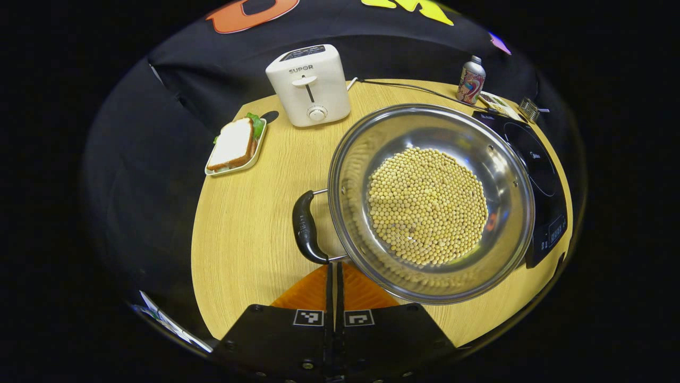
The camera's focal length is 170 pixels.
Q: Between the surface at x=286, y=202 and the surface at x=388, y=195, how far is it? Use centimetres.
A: 14.6 cm
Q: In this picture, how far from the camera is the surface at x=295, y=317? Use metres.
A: 0.061 m
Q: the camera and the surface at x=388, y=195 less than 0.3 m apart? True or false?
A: True
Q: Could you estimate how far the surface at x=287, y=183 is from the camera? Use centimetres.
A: 26.0 cm
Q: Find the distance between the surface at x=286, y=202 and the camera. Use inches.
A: 9.6 in
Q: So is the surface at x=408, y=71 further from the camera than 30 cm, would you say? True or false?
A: True
